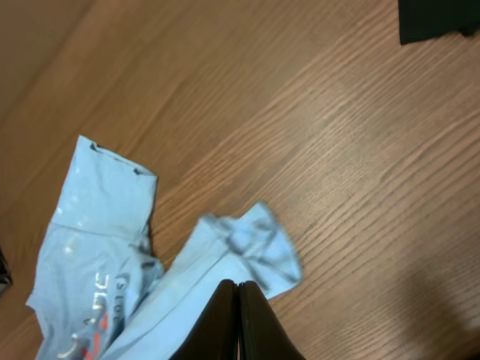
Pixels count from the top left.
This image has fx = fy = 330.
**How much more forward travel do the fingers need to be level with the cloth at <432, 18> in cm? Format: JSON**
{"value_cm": 32.4}

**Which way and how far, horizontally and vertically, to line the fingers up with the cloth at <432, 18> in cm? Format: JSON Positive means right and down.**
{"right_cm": 21.3, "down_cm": -8.5}

